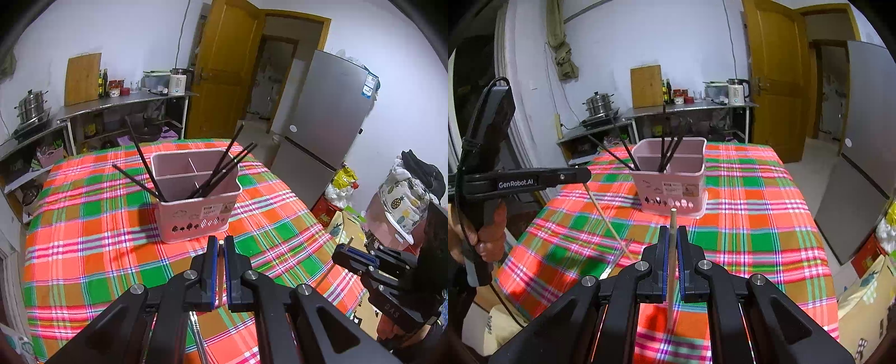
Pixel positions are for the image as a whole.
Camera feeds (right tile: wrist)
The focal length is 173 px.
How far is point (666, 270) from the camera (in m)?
0.078
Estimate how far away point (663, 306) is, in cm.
21.6
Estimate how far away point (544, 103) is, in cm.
106.0
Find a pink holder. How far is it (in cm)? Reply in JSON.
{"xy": [672, 182], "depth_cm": 32.2}
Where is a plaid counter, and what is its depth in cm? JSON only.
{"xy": [756, 238], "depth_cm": 28.8}
